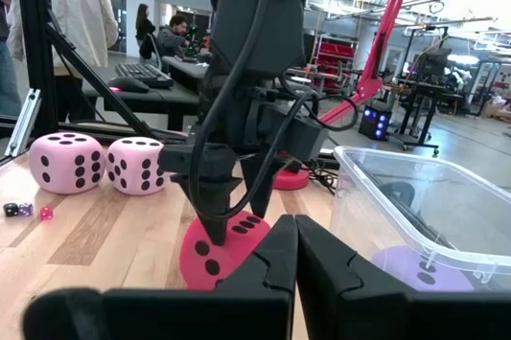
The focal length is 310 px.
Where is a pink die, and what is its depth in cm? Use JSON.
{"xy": [67, 154], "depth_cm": 46.0}
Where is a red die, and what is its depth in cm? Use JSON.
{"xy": [46, 211], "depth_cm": 42.2}
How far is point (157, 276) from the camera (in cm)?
36.1
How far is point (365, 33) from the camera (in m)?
5.067
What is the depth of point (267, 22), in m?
0.212
